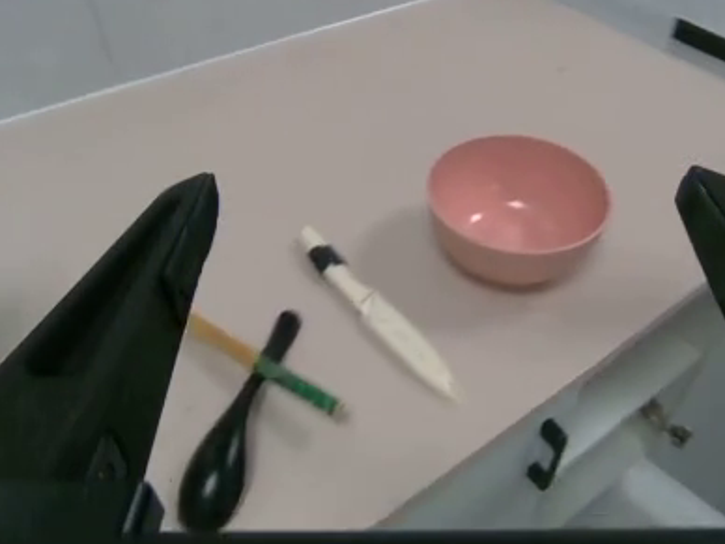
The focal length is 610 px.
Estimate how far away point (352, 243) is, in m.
0.54
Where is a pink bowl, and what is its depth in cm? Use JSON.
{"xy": [516, 191], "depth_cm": 55.0}
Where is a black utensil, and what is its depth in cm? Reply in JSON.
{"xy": [213, 479], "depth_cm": 35.6}
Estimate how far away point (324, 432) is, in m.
0.40
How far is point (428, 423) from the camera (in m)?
0.41
